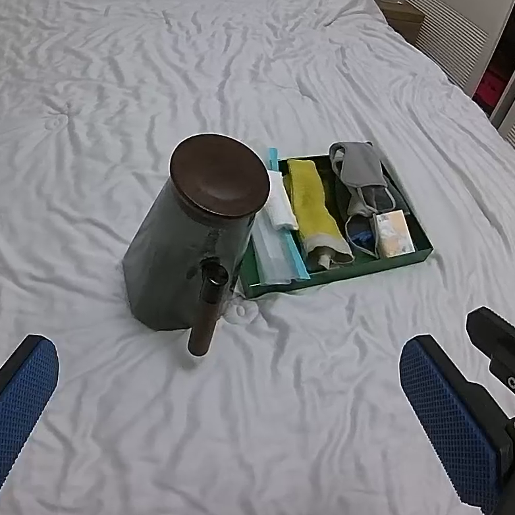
Q1. If the robot was trying to centre the green tray near (x=338, y=197), did its aim overshoot to the right?
A1. no

Q2. Which side of centre would the green tray near (x=338, y=197) appear on in a copy of this photo wrongly mirrored left-to-right twice, right or left?
A2. right

